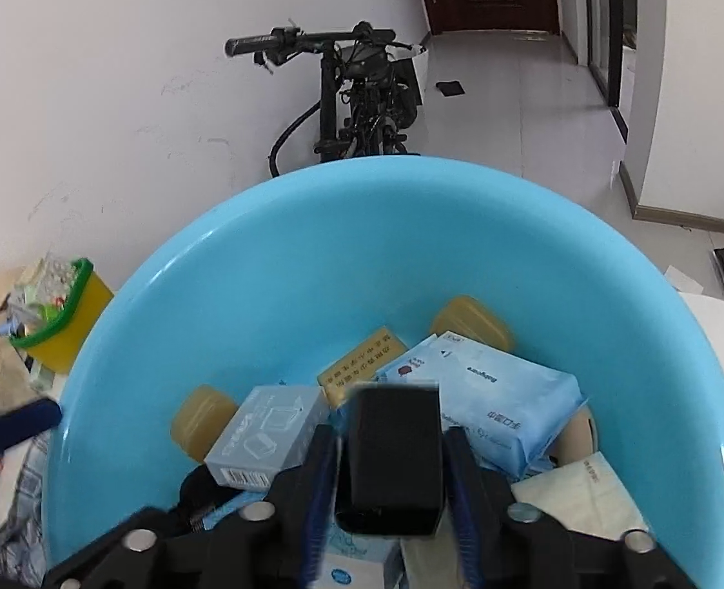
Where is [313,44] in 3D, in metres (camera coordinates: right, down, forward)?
(-0.100, -0.483, 0.651)

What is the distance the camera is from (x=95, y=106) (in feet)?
2.117

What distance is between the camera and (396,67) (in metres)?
1.917

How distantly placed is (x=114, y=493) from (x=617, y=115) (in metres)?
2.420

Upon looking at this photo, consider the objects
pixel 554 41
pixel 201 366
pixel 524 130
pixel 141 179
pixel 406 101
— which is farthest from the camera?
pixel 554 41

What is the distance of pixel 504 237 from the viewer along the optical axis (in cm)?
15.2

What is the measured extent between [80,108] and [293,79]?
90.4 centimetres

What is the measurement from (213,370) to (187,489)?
0.071 meters

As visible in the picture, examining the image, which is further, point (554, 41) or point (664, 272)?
point (554, 41)

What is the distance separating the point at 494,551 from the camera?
63 millimetres

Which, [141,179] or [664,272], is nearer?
[141,179]

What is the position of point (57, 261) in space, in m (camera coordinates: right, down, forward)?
(-0.336, -0.046, 0.341)

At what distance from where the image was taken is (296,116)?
140.3 cm

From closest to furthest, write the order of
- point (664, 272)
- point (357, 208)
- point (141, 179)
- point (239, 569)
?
point (239, 569), point (357, 208), point (141, 179), point (664, 272)

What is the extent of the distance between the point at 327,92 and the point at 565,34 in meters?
3.100

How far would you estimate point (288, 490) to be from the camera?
85 mm

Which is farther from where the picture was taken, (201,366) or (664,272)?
(664,272)

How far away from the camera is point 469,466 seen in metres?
0.090

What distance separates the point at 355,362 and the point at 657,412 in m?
0.159

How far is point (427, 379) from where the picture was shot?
15.9 centimetres

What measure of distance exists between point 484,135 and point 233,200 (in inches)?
73.46

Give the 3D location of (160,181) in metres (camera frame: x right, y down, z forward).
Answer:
(-0.497, -0.287, 0.862)

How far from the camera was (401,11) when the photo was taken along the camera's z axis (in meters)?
2.434
